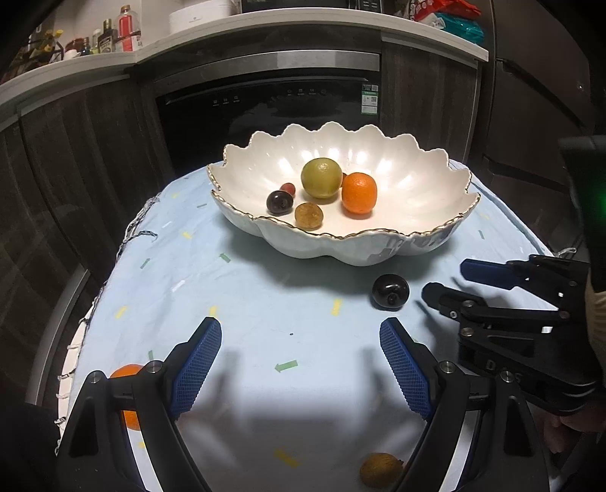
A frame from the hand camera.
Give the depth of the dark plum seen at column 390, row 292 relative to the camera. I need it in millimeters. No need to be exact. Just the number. 153
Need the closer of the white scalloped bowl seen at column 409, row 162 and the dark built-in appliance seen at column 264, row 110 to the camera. white scalloped bowl
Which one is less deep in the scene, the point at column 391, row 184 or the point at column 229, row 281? point at column 229, row 281
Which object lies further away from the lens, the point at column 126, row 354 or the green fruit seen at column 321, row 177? green fruit seen at column 321, row 177
